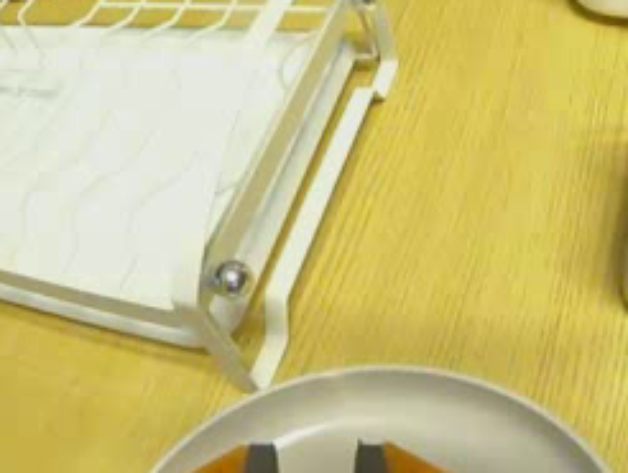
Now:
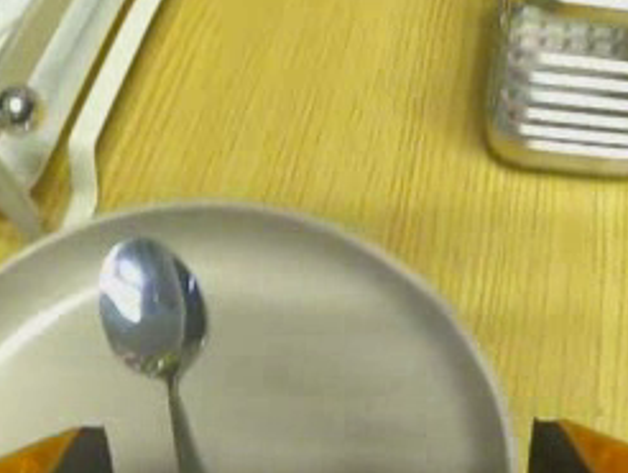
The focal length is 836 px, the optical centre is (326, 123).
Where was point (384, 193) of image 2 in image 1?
[534, 337]
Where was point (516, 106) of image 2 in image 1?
out of view
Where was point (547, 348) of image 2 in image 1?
out of view
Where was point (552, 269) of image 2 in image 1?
out of view
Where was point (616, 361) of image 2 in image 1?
out of view
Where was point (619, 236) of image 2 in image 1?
out of view
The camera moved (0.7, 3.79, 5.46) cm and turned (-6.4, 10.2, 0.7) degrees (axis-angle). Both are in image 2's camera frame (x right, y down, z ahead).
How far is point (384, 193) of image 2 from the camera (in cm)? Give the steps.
Same point in image 1: (534, 337)
Lens distortion: too large to triangulate
Depth by eye ~ 30.6 cm
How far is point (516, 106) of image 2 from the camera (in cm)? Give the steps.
Same point in image 1: out of view, so can't triangulate
Depth by eye ~ 29.1 cm
